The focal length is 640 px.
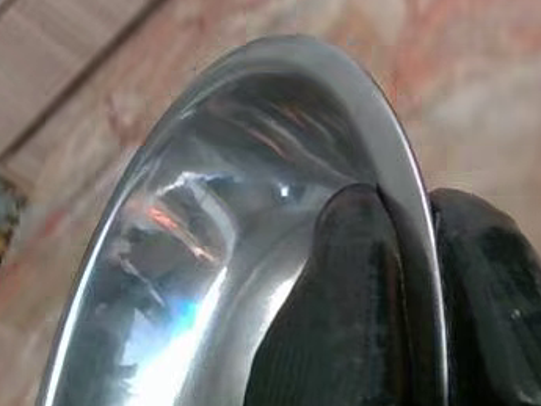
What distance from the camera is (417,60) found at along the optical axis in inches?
12.19

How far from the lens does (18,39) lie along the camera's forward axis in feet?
3.52

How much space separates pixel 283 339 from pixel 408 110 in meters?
0.24

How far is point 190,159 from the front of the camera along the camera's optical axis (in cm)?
17.8

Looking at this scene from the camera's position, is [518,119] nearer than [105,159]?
Yes

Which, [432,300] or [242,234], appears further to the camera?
[242,234]

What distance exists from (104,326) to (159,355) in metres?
0.02

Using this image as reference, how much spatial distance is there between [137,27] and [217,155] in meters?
0.95

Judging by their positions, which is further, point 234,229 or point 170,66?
point 170,66

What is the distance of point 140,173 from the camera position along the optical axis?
0.620ft

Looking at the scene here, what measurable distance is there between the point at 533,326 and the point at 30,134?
123.1 centimetres

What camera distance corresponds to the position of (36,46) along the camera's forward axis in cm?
108.0

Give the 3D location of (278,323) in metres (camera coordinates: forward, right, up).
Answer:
(0.069, 0.001, -0.013)

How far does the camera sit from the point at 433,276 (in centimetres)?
7.4

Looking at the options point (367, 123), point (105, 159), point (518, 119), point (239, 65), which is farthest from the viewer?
point (105, 159)

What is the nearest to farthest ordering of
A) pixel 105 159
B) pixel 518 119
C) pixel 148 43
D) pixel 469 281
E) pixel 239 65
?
pixel 469 281 < pixel 239 65 < pixel 518 119 < pixel 105 159 < pixel 148 43

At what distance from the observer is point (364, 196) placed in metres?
0.09

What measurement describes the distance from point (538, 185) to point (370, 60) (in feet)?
0.54

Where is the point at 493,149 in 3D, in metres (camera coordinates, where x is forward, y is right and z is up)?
(0.232, 0.084, 0.020)

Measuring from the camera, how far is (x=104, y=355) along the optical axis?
7.73 inches

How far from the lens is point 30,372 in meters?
0.46

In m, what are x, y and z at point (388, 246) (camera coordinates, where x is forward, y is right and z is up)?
(0.073, 0.014, -0.005)
